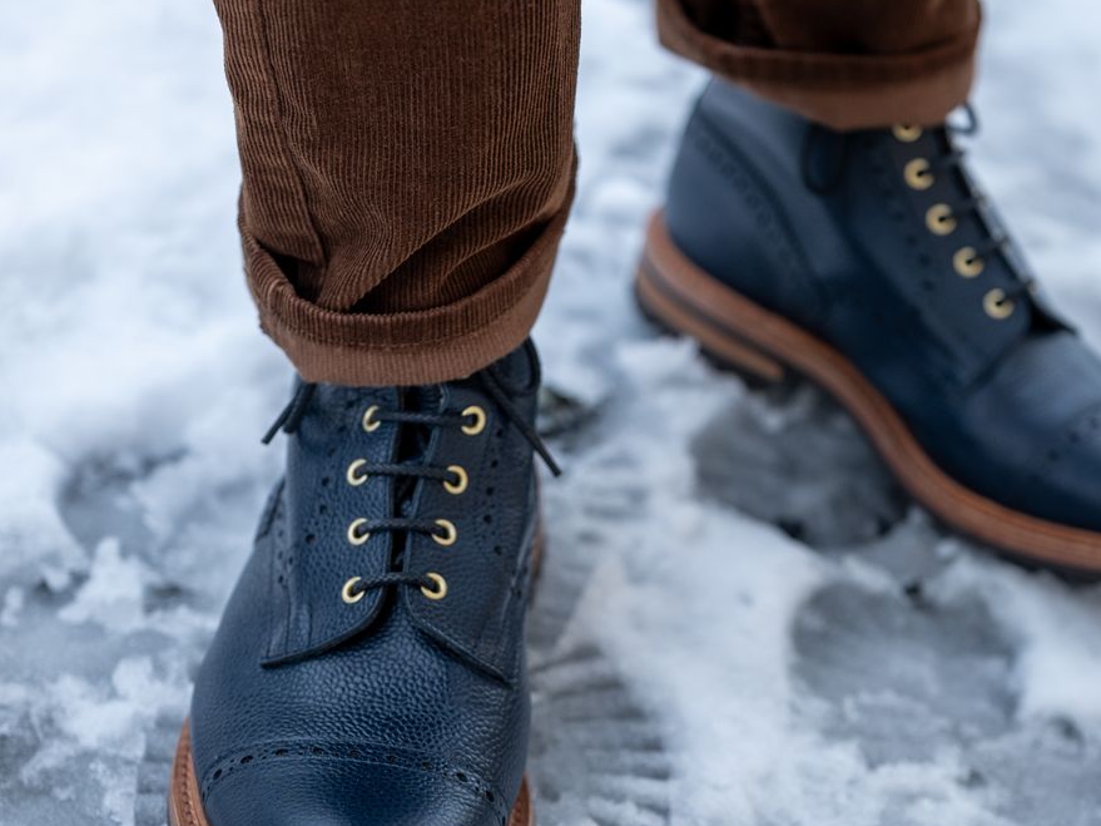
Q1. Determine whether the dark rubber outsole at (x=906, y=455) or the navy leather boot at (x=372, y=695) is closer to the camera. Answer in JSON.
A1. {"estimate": "navy leather boot"}

